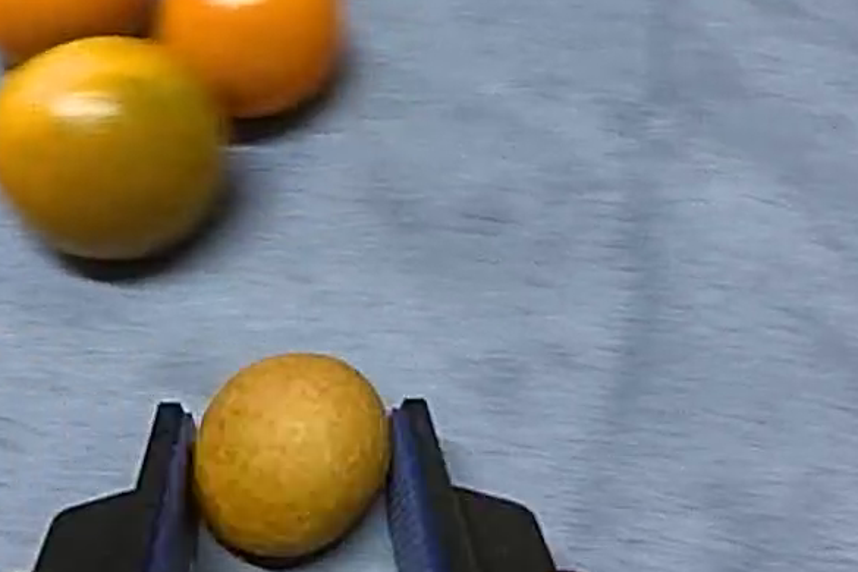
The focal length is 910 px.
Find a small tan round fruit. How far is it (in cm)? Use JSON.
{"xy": [291, 455], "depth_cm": 10.5}
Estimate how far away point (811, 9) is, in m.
0.18
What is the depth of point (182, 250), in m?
0.16
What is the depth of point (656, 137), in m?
0.16
